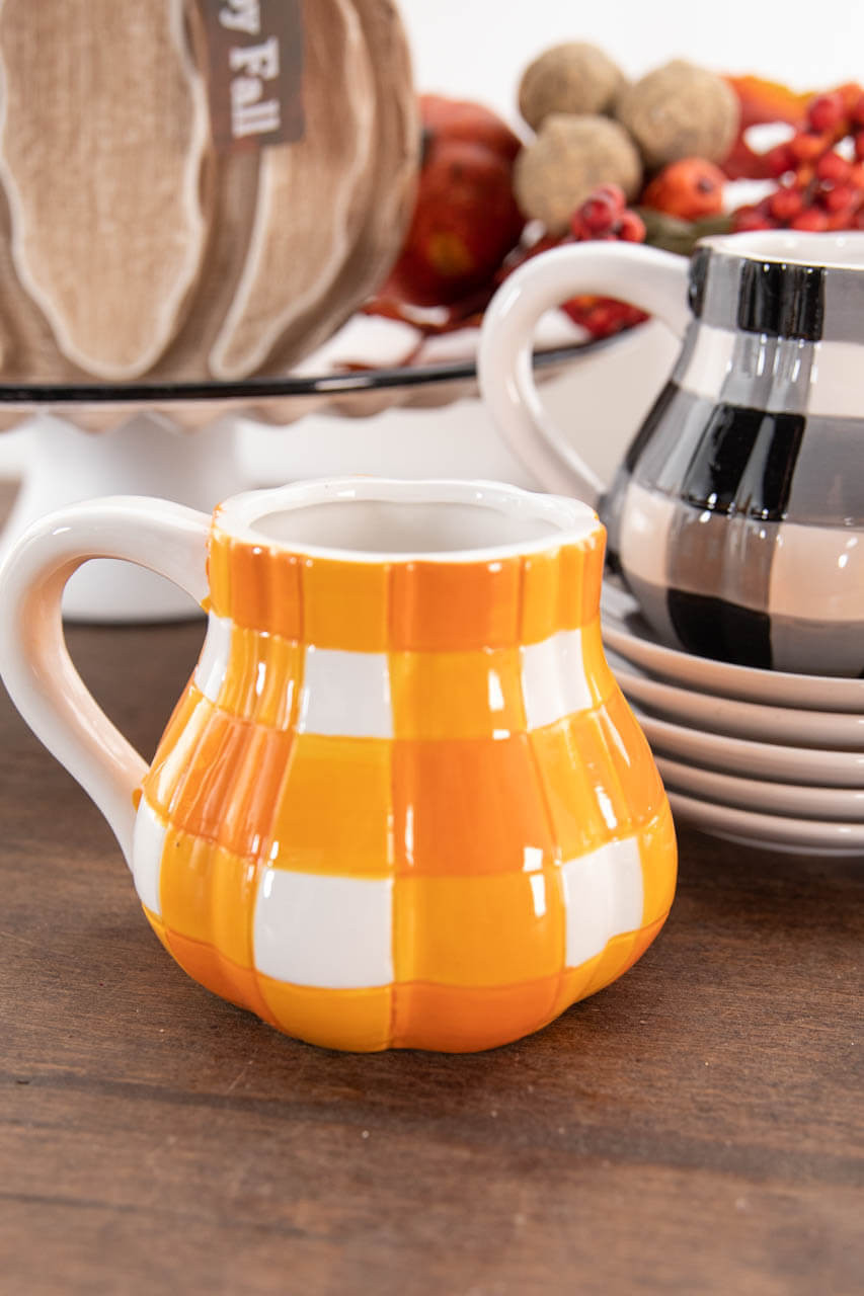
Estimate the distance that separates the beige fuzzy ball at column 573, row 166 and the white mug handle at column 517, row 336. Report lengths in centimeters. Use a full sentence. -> The beige fuzzy ball at column 573, row 166 and the white mug handle at column 517, row 336 are 10.1 centimeters apart.
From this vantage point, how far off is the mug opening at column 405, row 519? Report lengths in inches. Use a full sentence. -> The distance between the lens and the mug opening at column 405, row 519 is 16.7 inches.
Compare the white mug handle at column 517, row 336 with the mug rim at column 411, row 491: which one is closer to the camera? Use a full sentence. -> Of the white mug handle at column 517, row 336 and the mug rim at column 411, row 491, nearest the camera position is the mug rim.
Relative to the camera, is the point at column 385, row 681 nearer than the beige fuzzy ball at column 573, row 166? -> yes
